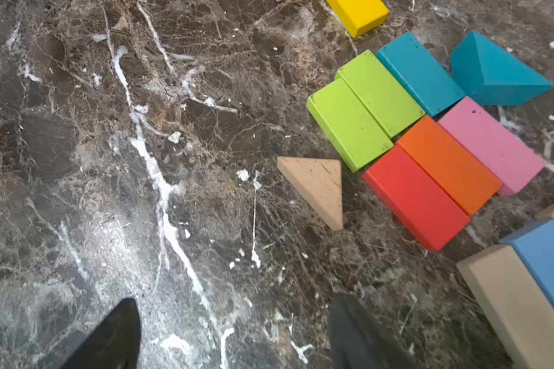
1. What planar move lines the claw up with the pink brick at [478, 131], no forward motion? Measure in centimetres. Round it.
right 16, up 1
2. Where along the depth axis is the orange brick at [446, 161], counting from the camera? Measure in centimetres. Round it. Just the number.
19
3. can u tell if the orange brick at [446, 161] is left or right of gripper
right
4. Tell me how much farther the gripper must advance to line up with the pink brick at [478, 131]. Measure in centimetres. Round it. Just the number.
12
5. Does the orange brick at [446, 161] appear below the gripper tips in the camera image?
no
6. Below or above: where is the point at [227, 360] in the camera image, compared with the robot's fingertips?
below
